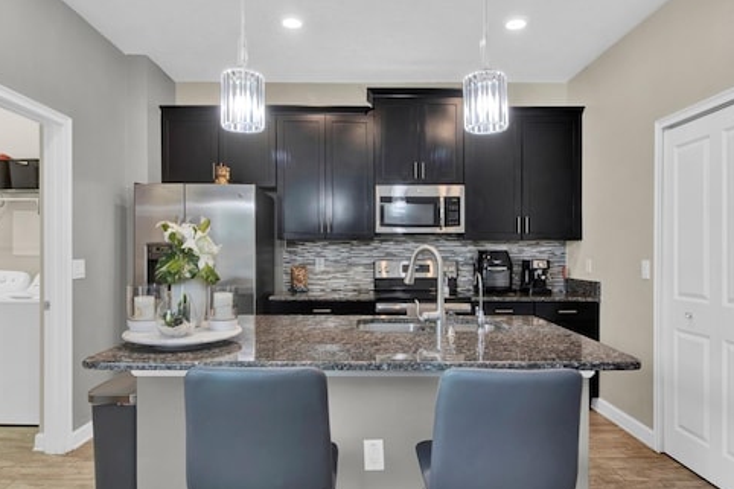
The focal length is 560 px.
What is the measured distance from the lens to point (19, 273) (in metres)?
4.47

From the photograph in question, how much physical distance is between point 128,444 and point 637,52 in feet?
12.4

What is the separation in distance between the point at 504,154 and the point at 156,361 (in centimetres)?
363

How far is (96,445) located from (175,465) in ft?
1.29

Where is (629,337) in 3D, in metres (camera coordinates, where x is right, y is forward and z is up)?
(1.79, 3.82, -0.63)

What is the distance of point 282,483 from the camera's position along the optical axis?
1.56 metres

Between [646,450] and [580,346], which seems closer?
[580,346]

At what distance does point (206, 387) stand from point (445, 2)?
2.73 m

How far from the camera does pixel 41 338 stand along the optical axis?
3.45m

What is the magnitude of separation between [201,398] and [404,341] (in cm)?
85

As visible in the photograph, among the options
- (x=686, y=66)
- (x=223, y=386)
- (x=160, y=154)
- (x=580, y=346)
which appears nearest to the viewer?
(x=223, y=386)

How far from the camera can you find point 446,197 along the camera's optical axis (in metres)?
4.70

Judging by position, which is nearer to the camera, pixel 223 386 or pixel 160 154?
pixel 223 386

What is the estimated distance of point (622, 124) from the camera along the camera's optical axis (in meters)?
3.98

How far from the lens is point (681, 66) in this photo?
3257 mm

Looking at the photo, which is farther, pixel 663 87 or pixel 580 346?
pixel 663 87

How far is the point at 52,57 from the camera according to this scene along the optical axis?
3.26 meters

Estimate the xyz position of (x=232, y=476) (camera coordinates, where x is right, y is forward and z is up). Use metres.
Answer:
(-0.38, 1.56, -0.66)

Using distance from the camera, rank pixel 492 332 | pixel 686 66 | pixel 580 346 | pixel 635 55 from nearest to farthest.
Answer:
1. pixel 580 346
2. pixel 492 332
3. pixel 686 66
4. pixel 635 55

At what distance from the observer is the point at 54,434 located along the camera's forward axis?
3.35 m

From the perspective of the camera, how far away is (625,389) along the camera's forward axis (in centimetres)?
386

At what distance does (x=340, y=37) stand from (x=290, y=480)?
3114mm

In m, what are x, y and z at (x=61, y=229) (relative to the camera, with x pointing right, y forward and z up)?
(-1.86, 3.37, 0.09)
